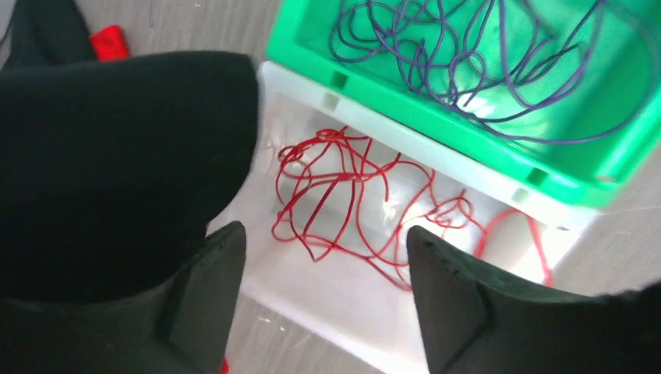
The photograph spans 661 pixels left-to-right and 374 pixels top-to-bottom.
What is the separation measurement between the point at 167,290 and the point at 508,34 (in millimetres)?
204

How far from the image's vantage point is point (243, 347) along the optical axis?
309 mm

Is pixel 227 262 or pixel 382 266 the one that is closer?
pixel 227 262

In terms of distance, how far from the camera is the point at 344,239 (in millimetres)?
248

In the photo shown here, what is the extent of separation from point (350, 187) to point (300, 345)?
15.4 cm

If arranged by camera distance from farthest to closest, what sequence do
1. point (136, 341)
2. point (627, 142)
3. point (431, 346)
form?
point (627, 142)
point (431, 346)
point (136, 341)

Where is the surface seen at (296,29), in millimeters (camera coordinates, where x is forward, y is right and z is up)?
(139, -14, 66)

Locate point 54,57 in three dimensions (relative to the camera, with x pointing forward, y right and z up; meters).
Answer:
(0.246, -0.203, 0.097)

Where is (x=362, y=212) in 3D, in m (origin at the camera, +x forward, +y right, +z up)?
(0.238, 0.022, -0.016)

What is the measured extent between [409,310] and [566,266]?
0.106m

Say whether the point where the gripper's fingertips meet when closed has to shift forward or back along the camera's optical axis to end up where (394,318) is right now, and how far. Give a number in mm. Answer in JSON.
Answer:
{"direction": "forward", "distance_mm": 56}

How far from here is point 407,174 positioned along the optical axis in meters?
0.221

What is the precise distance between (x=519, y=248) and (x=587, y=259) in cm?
6.6

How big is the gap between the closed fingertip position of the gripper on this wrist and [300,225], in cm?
10.6

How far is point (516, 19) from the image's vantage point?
0.181 metres

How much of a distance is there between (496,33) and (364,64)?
7.4cm

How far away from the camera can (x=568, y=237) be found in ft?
0.573

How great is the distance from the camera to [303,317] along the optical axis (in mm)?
183

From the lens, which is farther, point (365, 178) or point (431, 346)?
point (365, 178)

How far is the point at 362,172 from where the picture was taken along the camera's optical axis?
0.228 m

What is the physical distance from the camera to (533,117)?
0.632 ft

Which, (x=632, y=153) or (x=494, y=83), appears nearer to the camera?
(x=632, y=153)

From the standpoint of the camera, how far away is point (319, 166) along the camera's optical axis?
23.4 cm

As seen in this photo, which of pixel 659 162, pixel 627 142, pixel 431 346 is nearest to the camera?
pixel 431 346

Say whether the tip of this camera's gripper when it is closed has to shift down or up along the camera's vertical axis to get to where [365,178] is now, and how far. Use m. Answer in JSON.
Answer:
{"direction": "up", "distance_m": 0.025}

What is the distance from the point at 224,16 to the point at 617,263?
30.0 cm

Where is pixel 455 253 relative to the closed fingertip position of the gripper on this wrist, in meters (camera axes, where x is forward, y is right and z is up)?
(-0.044, 0.042, -0.003)
